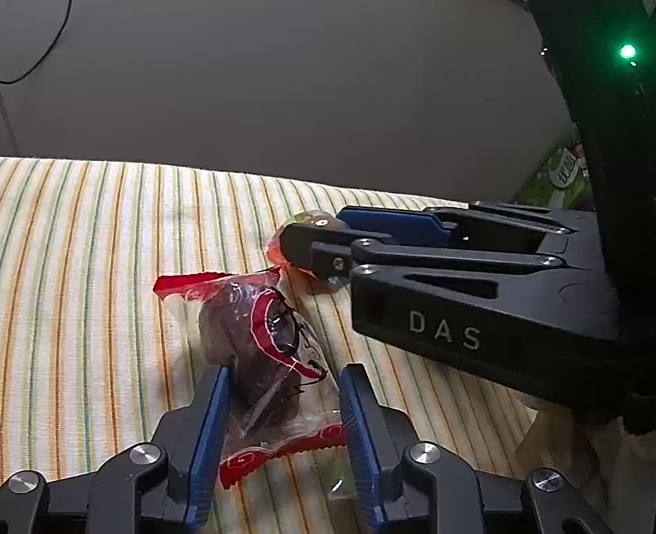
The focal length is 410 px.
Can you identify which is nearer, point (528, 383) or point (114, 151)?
point (528, 383)

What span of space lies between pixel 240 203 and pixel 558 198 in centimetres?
82.4

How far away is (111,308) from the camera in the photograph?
0.446 feet

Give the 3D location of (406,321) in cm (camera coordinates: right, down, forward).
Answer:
(2.0, 1.4, 10.2)

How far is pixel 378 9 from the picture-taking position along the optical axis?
18.39 inches

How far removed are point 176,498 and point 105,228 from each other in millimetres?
128

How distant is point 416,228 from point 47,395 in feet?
0.512

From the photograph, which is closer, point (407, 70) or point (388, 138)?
point (407, 70)

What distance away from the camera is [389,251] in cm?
12.5

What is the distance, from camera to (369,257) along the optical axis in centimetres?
12.6

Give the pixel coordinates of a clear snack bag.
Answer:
[267,355]

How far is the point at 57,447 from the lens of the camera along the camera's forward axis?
0.096 m

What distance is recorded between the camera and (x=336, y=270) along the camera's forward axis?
0.498 ft

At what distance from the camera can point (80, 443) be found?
101 millimetres

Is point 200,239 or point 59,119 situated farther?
point 59,119

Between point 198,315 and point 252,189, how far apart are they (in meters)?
0.103

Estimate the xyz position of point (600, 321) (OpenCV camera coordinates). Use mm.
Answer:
(60, 12, 75)

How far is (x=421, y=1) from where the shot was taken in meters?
0.472
